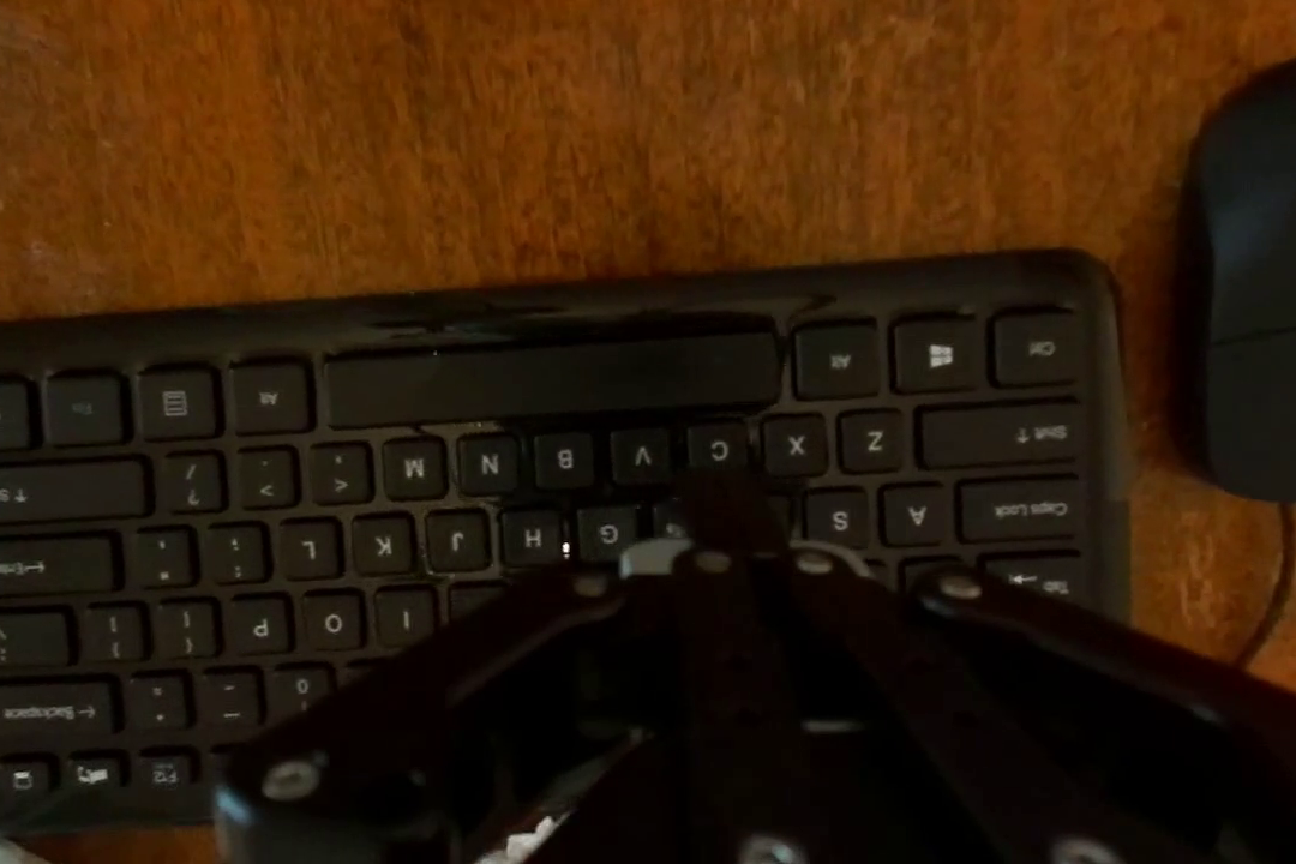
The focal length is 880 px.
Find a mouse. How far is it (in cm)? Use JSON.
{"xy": [1261, 288], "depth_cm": 20.2}
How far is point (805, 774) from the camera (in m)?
0.079
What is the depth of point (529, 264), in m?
0.228
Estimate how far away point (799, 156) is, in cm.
22.2
